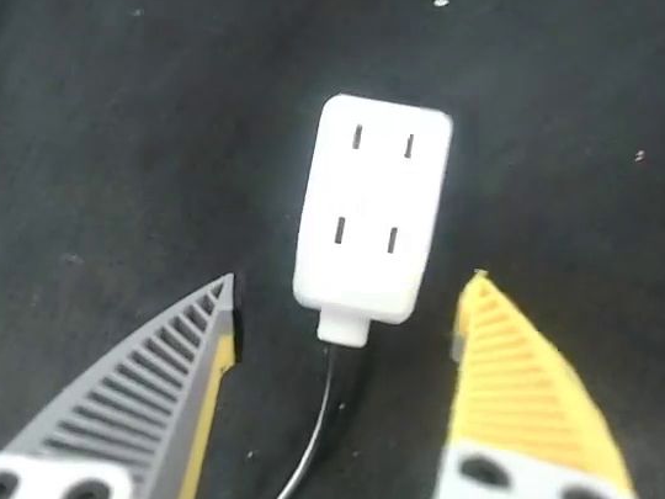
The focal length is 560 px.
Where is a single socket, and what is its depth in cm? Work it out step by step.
Position in the image: (373, 206)
Endpoints: (344, 345), (390, 103)
Apparent size = √((390 − 344)² + (345 − 103)²) = 246 px
Actual size ≈ 5.4 cm
Depth = focal length × actual size / apparent size = 560 × 5.4 / 246 = 12.3 cm
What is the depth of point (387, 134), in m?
0.119
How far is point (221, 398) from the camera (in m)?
0.150
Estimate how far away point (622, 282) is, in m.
0.138
